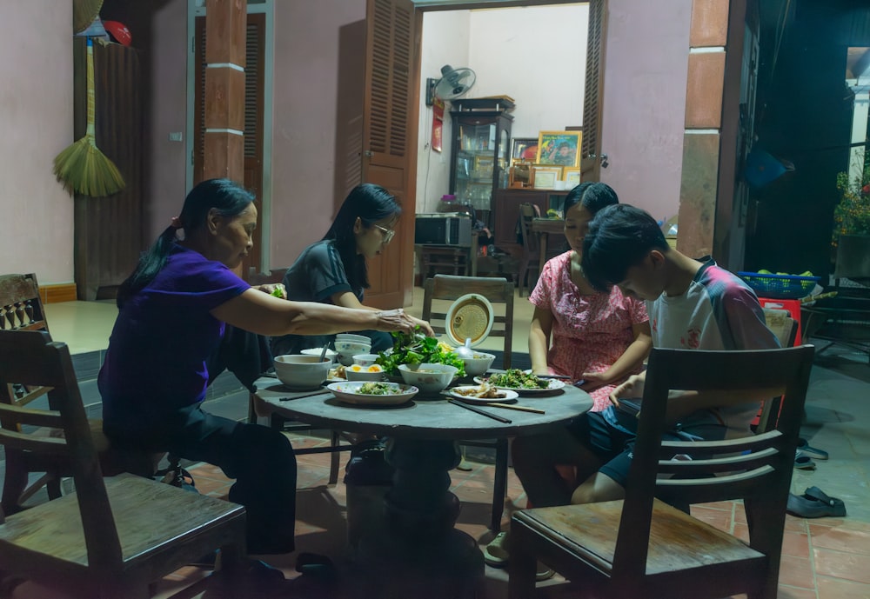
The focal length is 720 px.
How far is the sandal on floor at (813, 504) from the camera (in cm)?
289.8
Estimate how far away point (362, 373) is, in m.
1.944
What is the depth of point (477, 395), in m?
1.836
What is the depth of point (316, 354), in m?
2.193
